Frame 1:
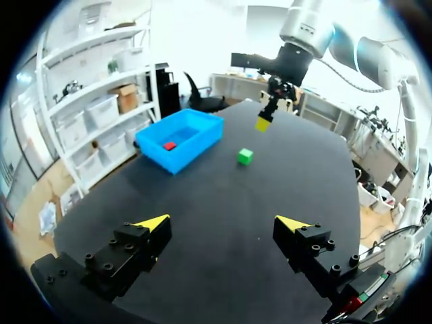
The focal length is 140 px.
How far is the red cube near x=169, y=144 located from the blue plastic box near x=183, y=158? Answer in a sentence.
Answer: Between the red cube near x=169, y=144 and the blue plastic box near x=183, y=158, the distance is 0.07 m.
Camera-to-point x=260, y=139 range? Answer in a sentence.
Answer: Along the camera's viewing axis, point x=260, y=139 is 0.49 m out.
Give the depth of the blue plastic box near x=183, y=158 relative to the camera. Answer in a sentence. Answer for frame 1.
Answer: Judging by eye, the blue plastic box near x=183, y=158 is 0.35 m from the camera.
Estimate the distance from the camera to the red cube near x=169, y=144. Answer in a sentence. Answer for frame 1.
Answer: The estimated depth of the red cube near x=169, y=144 from the camera is 0.38 m.
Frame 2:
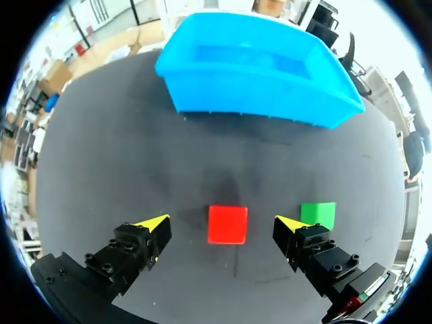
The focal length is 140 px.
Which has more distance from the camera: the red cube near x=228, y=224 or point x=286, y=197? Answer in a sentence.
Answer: Of the pair point x=286, y=197 and the red cube near x=228, y=224, the one farther out is point x=286, y=197.
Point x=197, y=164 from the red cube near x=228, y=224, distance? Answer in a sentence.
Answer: The real-world distance between point x=197, y=164 and the red cube near x=228, y=224 is approximately 0.07 m.
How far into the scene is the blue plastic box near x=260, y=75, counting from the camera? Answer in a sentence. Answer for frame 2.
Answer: The camera sees the blue plastic box near x=260, y=75 at a depth of 0.09 m.
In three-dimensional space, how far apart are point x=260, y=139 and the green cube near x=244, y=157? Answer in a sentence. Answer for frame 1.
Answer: The straight-line distance between point x=260, y=139 and the green cube near x=244, y=157 is 0.16 m.
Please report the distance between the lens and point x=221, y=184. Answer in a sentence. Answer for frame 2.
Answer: The depth at point x=221, y=184 is 0.14 m.
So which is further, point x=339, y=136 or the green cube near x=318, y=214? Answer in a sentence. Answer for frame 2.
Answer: For point x=339, y=136 versus the green cube near x=318, y=214, the deeper object is point x=339, y=136.
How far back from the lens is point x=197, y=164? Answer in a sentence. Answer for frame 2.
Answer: Relative to the camera, point x=197, y=164 sits at a depth of 0.14 m.
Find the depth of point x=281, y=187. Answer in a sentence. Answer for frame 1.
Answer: The range from the camera to point x=281, y=187 is 0.33 m.
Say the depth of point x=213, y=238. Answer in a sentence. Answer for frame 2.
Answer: Judging by eye, point x=213, y=238 is 0.10 m from the camera.
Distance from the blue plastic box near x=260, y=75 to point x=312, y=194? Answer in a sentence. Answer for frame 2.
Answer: The segment joining point x=312, y=194 and the blue plastic box near x=260, y=75 has a length of 0.14 m.
